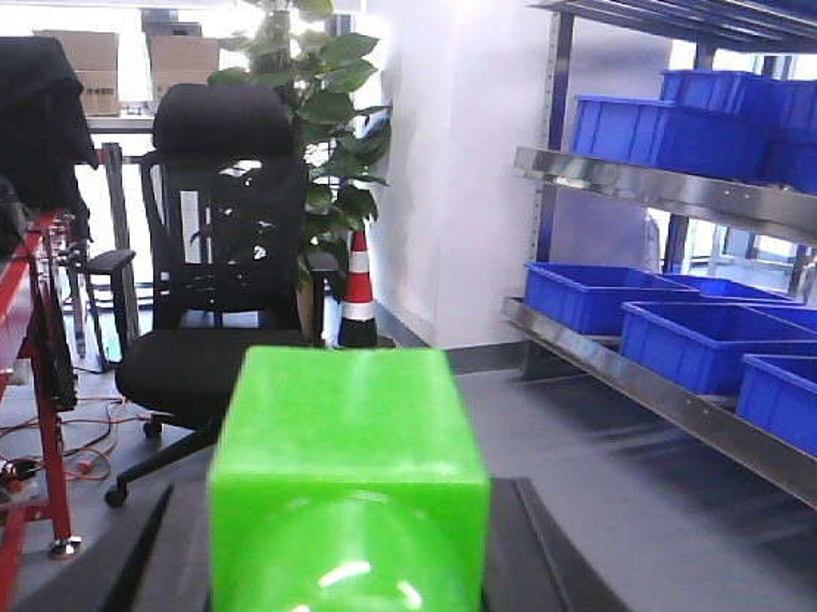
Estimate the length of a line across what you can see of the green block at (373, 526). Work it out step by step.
Actual size ~ 3.2 cm
Edges: (211, 526), (486, 526)
Apparent size = 486 - 211 = 275 px
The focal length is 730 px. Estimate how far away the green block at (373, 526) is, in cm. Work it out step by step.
Distance = focal length * actual size / apparent size = 730 * 3.2 / 275 = 8.5 cm
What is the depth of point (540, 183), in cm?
248.4
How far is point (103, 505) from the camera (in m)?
1.947
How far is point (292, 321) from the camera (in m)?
2.167
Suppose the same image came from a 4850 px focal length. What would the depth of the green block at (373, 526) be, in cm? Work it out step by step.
Distance = focal length * actual size / apparent size = 4850 * 3.2 / 275 = 56.4 cm
